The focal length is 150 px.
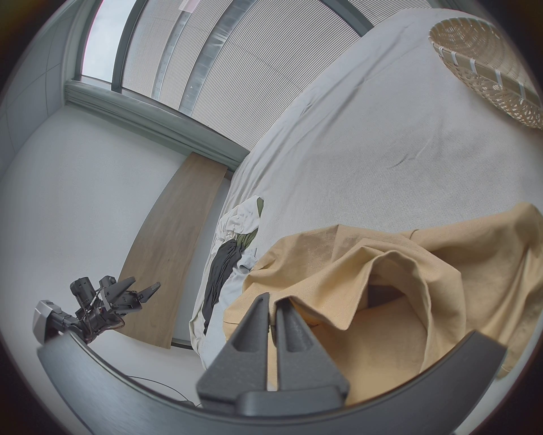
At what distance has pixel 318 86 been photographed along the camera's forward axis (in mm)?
558

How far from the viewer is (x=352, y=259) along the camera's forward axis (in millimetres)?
97

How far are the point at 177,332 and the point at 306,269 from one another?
0.952m

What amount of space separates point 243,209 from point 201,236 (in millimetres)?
620

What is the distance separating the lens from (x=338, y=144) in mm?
281

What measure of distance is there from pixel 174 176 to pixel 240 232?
92.3cm

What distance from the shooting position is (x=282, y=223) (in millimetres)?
355

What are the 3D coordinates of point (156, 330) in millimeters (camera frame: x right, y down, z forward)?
(-631, 620, 552)

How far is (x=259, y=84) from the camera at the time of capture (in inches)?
33.68

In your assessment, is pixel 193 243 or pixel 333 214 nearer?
pixel 333 214

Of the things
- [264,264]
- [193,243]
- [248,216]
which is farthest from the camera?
[193,243]

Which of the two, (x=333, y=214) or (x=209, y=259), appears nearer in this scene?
(x=333, y=214)

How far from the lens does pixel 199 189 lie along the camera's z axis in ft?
3.643

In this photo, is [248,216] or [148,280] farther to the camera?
[148,280]

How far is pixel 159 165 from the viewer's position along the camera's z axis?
1.050 meters

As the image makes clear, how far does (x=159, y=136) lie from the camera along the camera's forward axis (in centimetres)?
105.4

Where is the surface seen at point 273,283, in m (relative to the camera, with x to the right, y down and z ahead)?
(0.004, 0.097, 0.205)

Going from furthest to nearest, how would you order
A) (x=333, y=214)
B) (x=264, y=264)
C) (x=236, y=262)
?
(x=236, y=262) > (x=264, y=264) > (x=333, y=214)

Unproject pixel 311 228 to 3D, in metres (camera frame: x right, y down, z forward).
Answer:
(0.075, 0.020, 0.266)

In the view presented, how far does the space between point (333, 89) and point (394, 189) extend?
48.8 cm

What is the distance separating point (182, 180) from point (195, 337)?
1.087 meters

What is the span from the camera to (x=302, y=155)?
15.59 inches

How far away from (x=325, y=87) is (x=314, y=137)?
1.177 feet
